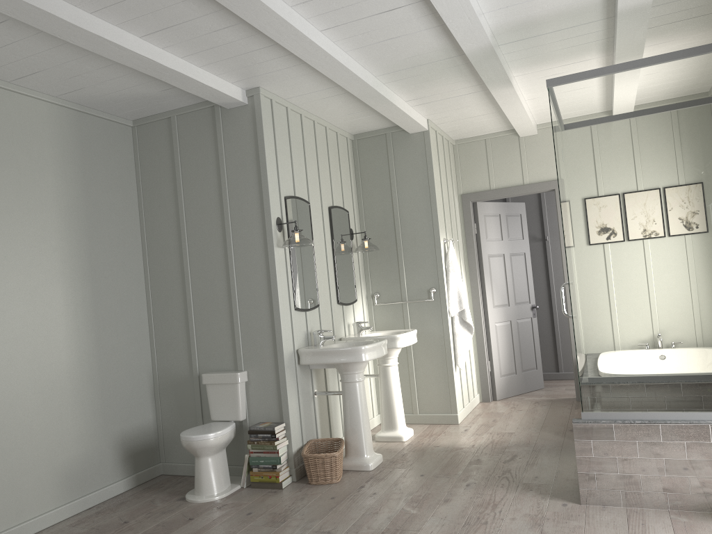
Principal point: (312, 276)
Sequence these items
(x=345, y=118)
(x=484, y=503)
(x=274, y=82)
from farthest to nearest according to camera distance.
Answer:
1. (x=345, y=118)
2. (x=274, y=82)
3. (x=484, y=503)

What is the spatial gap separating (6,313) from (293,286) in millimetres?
1887

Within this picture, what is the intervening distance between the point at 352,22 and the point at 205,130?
61.0 inches

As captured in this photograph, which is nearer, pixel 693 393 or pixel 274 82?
pixel 693 393

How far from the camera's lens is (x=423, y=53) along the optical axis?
157 inches

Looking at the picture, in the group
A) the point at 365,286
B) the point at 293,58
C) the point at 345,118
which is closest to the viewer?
the point at 293,58

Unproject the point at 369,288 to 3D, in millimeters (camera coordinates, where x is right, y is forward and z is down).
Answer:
(542, 5884, 111)

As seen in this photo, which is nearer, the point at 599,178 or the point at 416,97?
the point at 599,178

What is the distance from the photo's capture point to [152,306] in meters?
4.80

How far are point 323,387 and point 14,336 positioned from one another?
225cm

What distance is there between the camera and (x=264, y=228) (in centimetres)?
436

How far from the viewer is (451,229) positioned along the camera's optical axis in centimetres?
608

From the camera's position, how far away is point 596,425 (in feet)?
10.9

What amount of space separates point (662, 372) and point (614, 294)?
0.47m

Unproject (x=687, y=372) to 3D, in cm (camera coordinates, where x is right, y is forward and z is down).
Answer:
(194, 318, 50)

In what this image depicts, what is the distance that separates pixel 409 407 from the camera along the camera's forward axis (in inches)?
226

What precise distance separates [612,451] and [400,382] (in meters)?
2.60

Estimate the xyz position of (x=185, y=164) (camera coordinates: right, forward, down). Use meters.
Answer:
(-0.96, 4.65, -0.85)

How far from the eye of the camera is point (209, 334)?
4.57 metres

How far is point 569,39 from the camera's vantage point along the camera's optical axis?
13.1 feet

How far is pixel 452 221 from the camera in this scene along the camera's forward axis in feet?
20.1

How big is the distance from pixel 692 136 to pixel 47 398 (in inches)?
157

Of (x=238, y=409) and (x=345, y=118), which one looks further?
(x=345, y=118)
